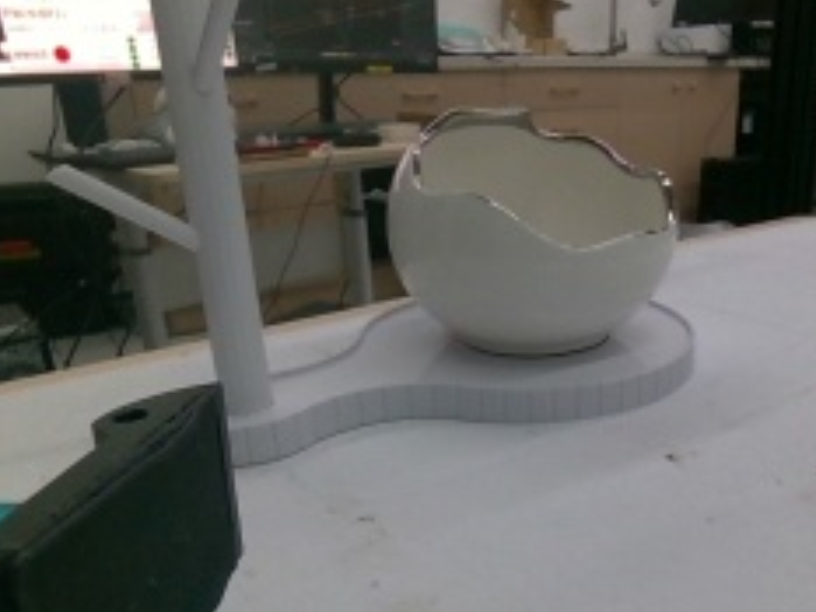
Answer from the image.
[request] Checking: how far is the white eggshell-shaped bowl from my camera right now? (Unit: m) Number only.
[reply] 0.311
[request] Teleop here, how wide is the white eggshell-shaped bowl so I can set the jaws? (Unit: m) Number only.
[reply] 0.121
